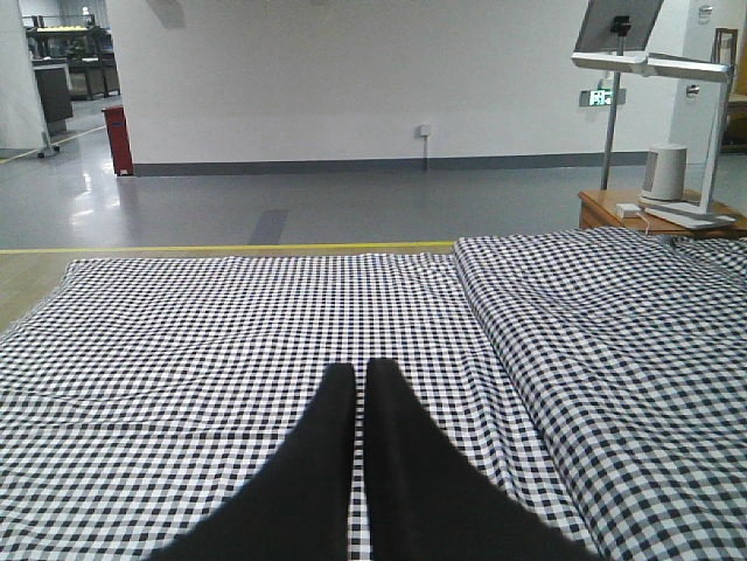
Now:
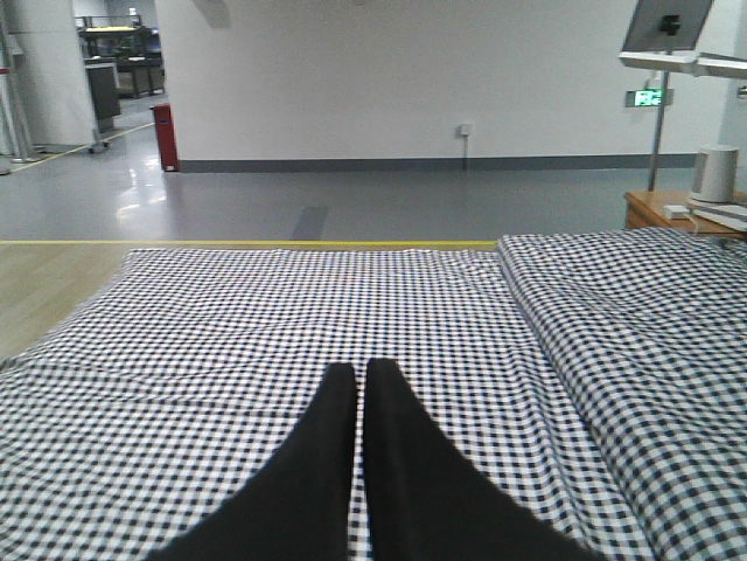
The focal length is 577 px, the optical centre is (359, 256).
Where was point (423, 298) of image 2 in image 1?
[378, 304]
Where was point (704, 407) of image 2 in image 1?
[655, 412]
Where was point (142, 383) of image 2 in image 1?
[77, 407]
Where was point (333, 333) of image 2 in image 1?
[284, 344]
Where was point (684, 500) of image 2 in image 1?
[637, 513]
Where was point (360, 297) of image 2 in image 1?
[314, 305]
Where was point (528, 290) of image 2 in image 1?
[483, 294]
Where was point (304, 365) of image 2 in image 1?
[252, 380]
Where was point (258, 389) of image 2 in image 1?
[202, 408]
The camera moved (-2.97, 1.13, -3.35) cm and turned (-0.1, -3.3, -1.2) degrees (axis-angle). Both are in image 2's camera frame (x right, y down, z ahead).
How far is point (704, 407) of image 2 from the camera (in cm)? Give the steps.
In image 1: (655, 412)
Lens distortion: small
Corrected for the turn = (655, 412) rotated by (0.1, 3.3, 1.2) degrees = (695, 423)
Parallax in y = 423 - 407 = 16 px
Pixels from centre = 423 - 256 = 167 px
Depth = (focal length * move down - pixels from centre * move ahead) / parallax = (577 * 1.13 - 167 * (-3.35)) / 16 = (652.01 - (-559.45)) / 16 = 1211.46 / 16 = 75.7 cm
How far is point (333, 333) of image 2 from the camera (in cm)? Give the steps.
In image 1: (284, 344)
Lens distortion: small
Corrected for the turn = (284, 344) rotated by (0.1, 3.3, 1.2) degrees = (316, 341)
Parallax in x = 316 - 333 = -17 px
Pixels from centre = 316 - 359 = -43 px
Depth = (focal length * move right - pixels from centre * move ahead) / parallax = (577 * (-2.97) - (-43) * (-3.35)) / (-17) = (-1713.69 - 144.05) / (-17) = -1857.74 / (-17) = 109.3 cm
